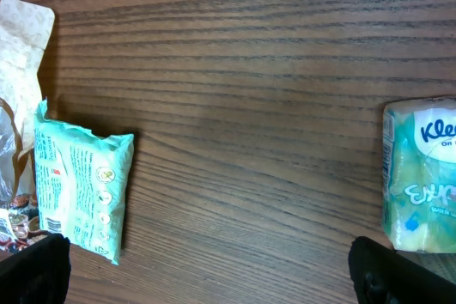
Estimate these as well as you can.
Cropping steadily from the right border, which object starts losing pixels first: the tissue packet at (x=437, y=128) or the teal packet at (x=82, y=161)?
The tissue packet.

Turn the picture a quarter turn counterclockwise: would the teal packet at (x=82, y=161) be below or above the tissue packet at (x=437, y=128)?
Below.

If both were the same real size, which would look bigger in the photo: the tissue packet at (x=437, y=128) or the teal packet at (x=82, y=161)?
The tissue packet.

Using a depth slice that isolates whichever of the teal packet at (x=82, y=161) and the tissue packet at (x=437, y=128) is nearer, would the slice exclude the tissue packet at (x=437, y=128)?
No.

